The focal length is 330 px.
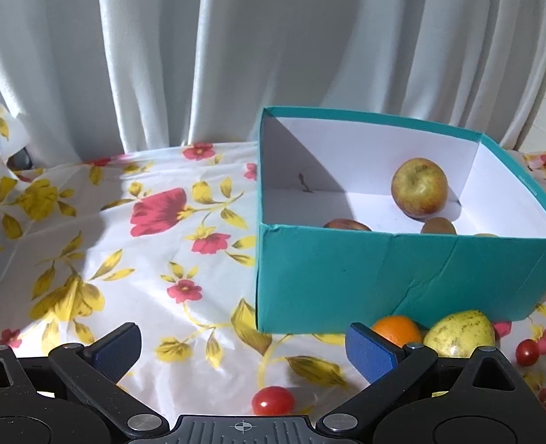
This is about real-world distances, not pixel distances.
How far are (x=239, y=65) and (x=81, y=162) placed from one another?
0.275 meters

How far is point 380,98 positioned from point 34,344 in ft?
1.852

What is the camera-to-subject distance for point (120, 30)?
315 millimetres

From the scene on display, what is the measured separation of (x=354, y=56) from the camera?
45.0 centimetres

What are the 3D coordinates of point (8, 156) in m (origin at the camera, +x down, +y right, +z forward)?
(-0.091, -0.328, 0.314)

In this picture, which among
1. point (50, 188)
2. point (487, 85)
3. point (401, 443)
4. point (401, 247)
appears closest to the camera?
point (401, 443)

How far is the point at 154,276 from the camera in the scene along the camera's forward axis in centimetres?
28.8

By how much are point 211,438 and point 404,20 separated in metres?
0.551

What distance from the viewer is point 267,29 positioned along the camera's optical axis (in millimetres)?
384

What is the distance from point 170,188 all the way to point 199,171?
0.157ft

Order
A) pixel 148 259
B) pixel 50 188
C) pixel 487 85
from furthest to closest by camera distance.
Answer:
pixel 487 85 → pixel 50 188 → pixel 148 259

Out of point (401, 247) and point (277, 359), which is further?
point (277, 359)

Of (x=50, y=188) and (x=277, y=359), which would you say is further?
(x=50, y=188)

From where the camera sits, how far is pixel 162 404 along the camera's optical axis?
7.71 inches

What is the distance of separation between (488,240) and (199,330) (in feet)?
0.734

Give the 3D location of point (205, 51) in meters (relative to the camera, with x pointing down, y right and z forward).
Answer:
(-0.213, -0.079, 0.369)

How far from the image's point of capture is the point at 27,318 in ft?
0.776

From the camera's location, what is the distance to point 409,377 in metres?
0.077

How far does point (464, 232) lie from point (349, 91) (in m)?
0.274

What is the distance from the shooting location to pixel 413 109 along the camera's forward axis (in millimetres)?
522

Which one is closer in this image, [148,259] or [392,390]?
[392,390]

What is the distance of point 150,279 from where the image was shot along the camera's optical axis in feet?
0.936

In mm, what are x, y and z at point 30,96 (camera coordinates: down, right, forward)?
(-177, -317, 334)
